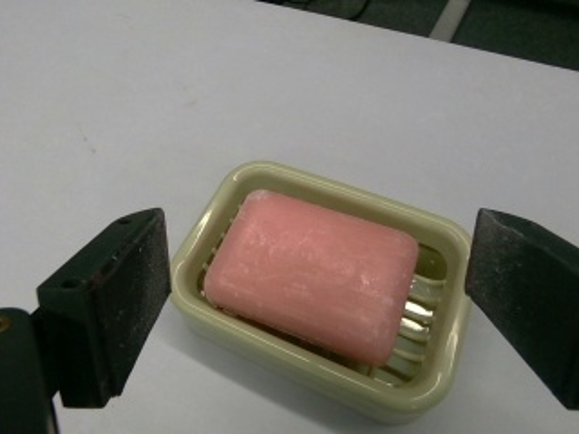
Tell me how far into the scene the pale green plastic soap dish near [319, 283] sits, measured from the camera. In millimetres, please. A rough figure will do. 150 mm.
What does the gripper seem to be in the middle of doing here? Reaching to grasp or release something
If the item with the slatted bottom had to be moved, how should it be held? By its outer sides, keeping it level
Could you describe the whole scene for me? A pink bar of soap rests in a pale green soap dish on a plain white surface. Two dark gripper fingers sit on either side of the dish. A bit of dark green floor shows beyond the edge at the top.
